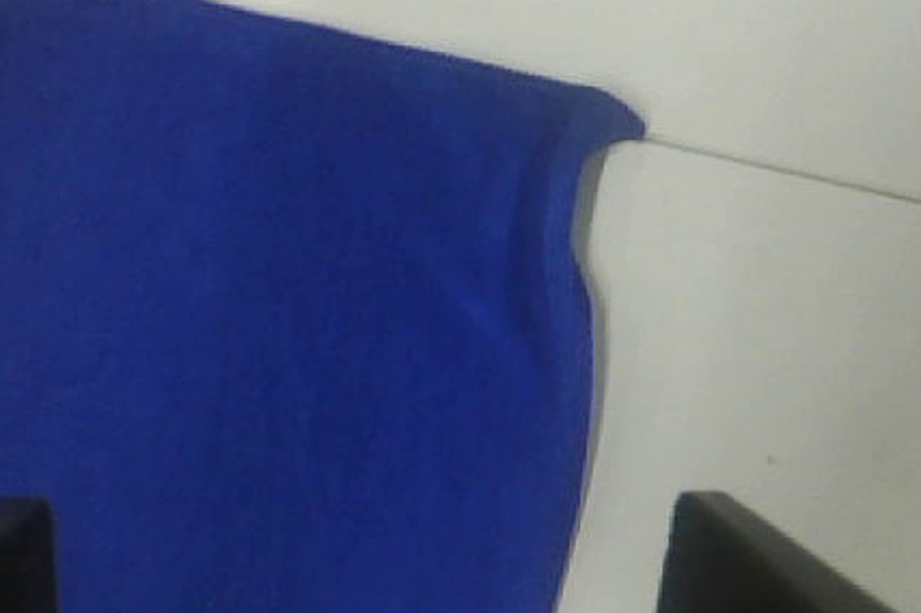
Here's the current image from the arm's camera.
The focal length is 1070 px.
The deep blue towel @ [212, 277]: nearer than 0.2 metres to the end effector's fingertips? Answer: no
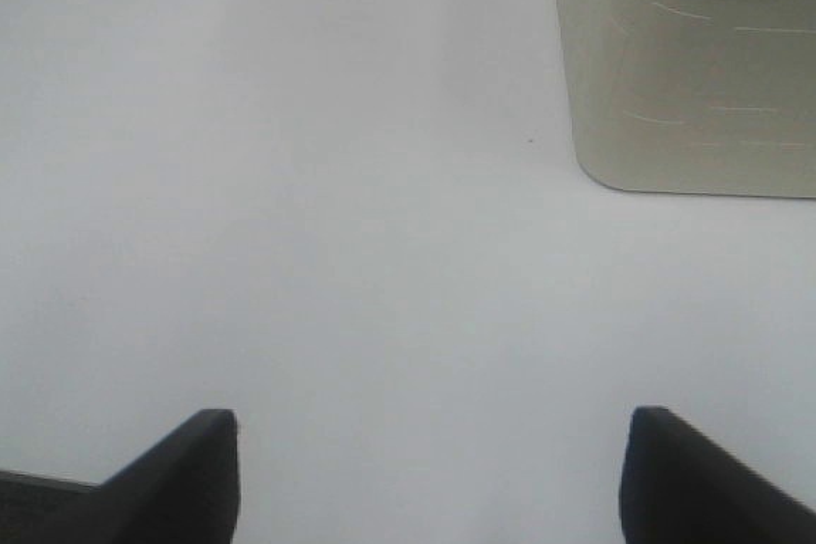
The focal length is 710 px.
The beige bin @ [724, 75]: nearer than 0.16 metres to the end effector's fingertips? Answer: no
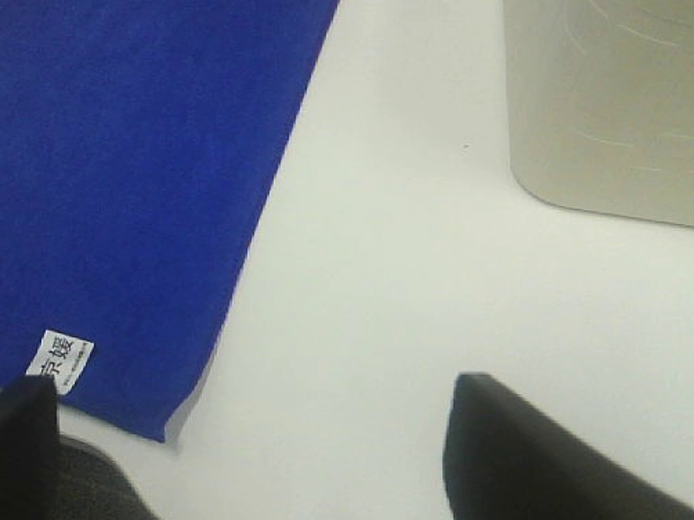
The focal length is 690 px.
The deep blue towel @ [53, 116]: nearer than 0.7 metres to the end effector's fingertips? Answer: yes
